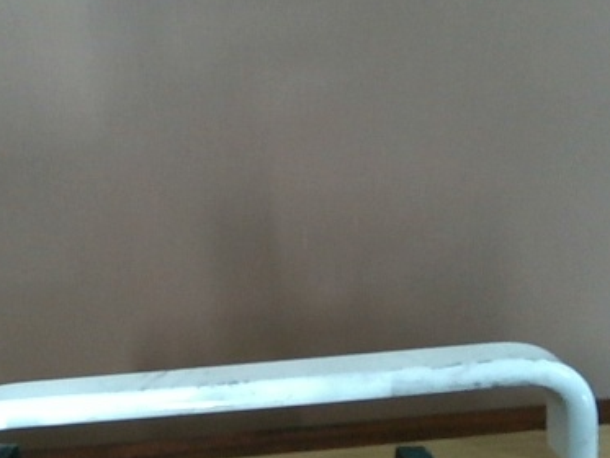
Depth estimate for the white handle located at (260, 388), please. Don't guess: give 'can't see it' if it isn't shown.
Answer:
Around 170 mm.
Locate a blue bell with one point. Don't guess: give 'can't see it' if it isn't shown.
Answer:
can't see it
